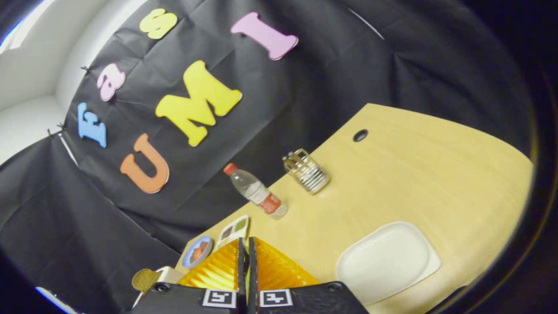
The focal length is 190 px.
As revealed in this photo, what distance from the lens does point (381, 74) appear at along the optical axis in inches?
29.54

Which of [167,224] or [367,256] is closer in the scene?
[367,256]

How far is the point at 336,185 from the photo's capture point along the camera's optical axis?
0.503 m

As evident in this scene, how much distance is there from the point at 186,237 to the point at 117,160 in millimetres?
703

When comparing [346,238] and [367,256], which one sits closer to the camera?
[367,256]

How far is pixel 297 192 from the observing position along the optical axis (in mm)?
626

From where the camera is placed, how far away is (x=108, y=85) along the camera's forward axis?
2.311 ft

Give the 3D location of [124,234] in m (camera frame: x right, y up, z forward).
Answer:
(-0.929, -0.573, 0.784)

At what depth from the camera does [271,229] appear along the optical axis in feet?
1.741

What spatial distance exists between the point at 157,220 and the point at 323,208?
100.2 centimetres

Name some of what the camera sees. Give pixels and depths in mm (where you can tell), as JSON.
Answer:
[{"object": "pale wooden desk", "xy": [420, 174]}, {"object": "empty white tray", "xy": [388, 259], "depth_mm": 209}]

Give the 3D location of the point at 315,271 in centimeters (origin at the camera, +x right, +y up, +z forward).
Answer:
(7.8, -25.0, 29.7)

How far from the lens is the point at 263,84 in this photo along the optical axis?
0.787m

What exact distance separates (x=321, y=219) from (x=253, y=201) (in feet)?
0.653

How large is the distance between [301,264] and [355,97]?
2.649 ft

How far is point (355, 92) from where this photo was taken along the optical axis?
0.799 meters

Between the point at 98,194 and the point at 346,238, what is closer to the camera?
the point at 346,238

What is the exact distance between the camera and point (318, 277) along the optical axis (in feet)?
0.909
